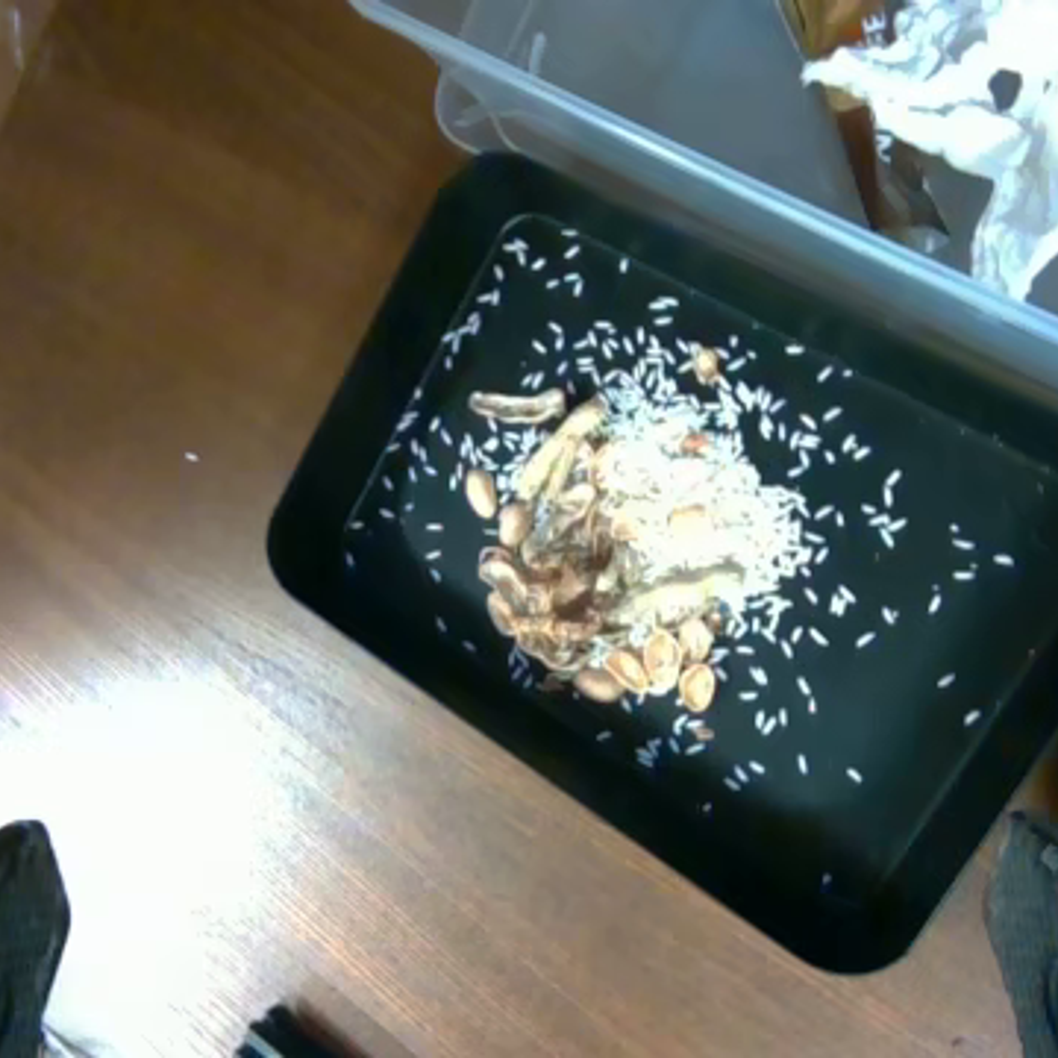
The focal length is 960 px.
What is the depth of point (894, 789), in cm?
33.3
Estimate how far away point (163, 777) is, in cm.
44.3
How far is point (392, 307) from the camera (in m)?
0.373
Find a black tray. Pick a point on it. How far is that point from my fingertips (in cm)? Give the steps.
Where the fingertips would meet: at (525, 870), depth ≈ 9.5 cm
Black tray: at (830, 850), depth ≈ 34.0 cm
Ahead = object depth − fingertip depth = 34.0 − 9.5 = 24.5 cm
Right of the fingertips ≈ 10.6 cm
Down from the fingertips ≈ 8.0 cm
Straight-line distance = √(ahead² + right² + down²) = √(24.5² + 10.6² + 8.0²) = 27.9 cm
